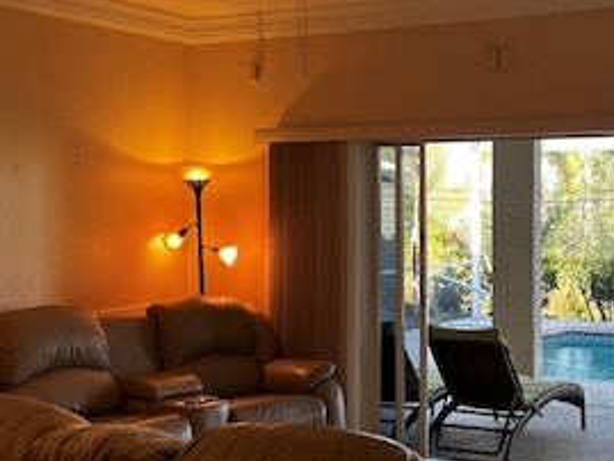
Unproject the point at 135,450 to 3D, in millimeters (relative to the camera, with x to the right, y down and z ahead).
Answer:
(-413, 536, 2667)

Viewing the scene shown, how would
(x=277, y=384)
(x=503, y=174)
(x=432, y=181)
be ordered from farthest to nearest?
(x=432, y=181) > (x=503, y=174) > (x=277, y=384)

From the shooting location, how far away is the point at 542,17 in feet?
18.8

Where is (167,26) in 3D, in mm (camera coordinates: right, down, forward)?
(-887, -1315, 6863)

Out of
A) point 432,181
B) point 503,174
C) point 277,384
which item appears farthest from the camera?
point 432,181

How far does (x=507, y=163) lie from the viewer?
30.5 ft

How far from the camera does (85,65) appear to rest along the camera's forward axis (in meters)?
6.39

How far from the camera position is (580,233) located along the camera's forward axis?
1243 cm

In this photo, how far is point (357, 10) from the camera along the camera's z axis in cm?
630

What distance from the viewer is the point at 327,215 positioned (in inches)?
258

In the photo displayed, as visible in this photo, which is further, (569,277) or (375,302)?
(569,277)

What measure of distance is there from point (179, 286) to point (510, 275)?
3.39 metres

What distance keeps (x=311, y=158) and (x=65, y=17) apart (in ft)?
5.48

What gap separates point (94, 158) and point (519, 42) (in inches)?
103

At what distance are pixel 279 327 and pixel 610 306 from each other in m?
6.80

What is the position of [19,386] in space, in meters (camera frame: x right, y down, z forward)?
(-1.40, 0.76, 5.41)

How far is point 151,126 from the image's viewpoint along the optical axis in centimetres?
689

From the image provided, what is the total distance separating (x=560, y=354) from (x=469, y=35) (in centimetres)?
643

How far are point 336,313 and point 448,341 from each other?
0.83 meters

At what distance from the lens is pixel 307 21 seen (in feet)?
21.5

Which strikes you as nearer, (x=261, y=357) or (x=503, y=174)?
(x=261, y=357)

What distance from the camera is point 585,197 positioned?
12.4 metres

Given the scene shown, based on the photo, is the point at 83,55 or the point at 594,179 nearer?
the point at 83,55
